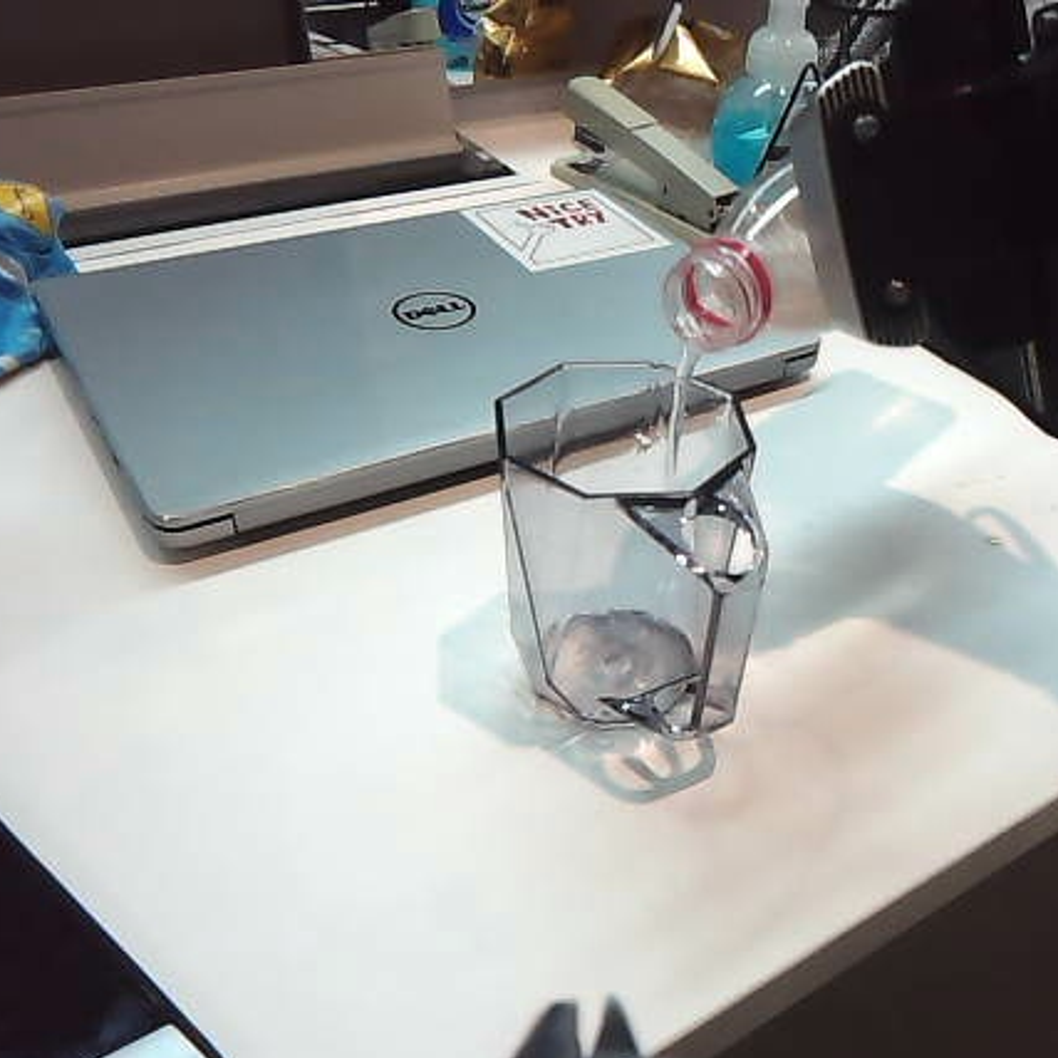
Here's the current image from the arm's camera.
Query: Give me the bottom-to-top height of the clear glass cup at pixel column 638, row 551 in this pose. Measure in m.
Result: Approximately 0.104 m.
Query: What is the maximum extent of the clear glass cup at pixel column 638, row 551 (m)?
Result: Approximately 0.119 m.
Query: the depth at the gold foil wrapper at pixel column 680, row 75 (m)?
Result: Approximately 0.749 m.
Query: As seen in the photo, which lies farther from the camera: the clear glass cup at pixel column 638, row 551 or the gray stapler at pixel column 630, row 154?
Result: The gray stapler.
